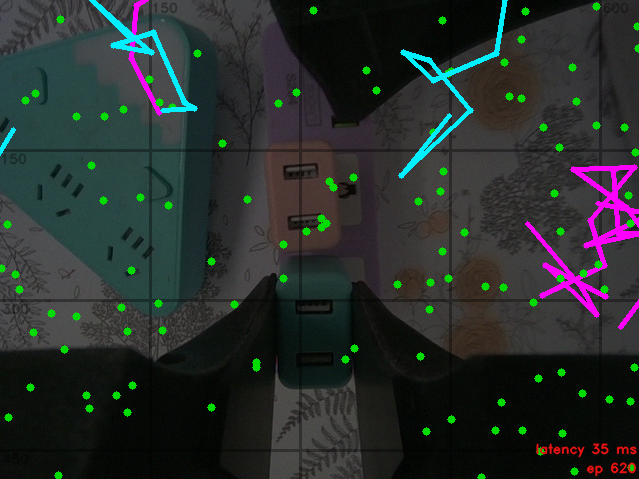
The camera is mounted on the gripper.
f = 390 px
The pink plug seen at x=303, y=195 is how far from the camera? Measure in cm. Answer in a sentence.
The camera is 14.1 centimetres from the pink plug seen at x=303, y=195.
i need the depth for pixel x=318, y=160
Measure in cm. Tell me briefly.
Maybe 14.0 centimetres.
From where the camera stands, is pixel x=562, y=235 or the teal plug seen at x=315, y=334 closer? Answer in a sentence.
That would be the teal plug seen at x=315, y=334.
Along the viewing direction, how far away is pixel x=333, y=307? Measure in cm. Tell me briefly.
About 12.8 centimetres from the camera.
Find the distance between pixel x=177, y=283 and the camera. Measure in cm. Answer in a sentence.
That's 18.5 centimetres.
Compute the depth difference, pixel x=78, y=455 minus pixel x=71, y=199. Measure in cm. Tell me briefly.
-15.0 centimetres.
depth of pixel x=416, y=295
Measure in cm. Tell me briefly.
22.6 centimetres or so.
